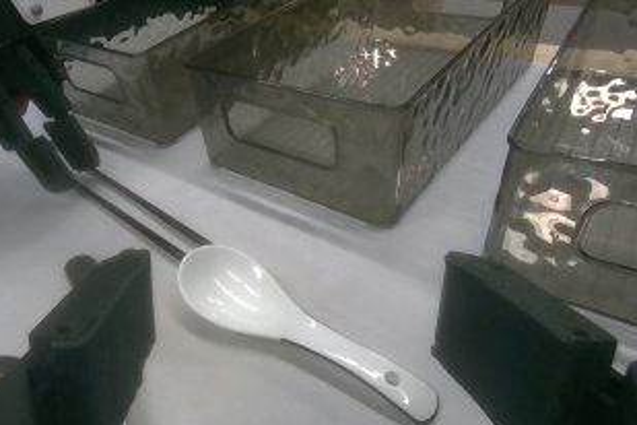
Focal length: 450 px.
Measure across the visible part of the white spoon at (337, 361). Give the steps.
Physical size: about 13.3 cm
Edges: (183, 258), (425, 420)
Size in the image = sqrt((425 - 183)^2 + (420 - 258)^2) = 291 px
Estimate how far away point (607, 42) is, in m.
0.339
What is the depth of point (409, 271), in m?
0.237
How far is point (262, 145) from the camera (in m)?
0.286
